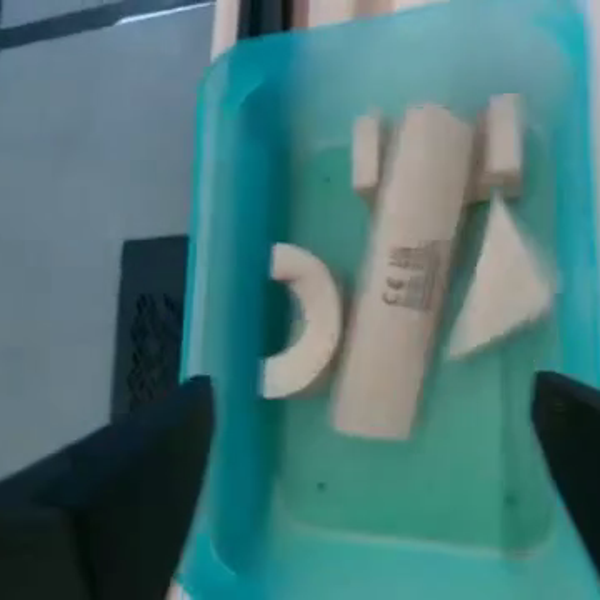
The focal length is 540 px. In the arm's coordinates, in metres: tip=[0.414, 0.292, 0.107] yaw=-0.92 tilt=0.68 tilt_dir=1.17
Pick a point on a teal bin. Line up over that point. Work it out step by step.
Teal bin: pixel (317, 467)
Where the gripper would land: (452, 413)
Error right in the image ≈ -0.054 m
Error up in the image ≈ -0.020 m
Image right, in the arm's axes = (cos(yaw), sin(yaw)) = (cos(-0.92), sin(-0.92)) = (0.606, -0.796)
Image up, in the arm's axes = (-sin(yaw), cos(yaw)) = (0.796, 0.606)
Move = error right × image right + error up × image up = -0.054 × (0.606, -0.796) + (-0.020) × (0.796, 0.606) = (-0.049, 0.031) m
New position = tip + move = (0.414, 0.292) + (-0.049, 0.031) = (0.365, 0.323) m
Distance to move = √((-0.049)² + 0.031²) = 0.058 m
Lined up before moving (within 0.02 m)? 0.058 ≥ 0.02, so no
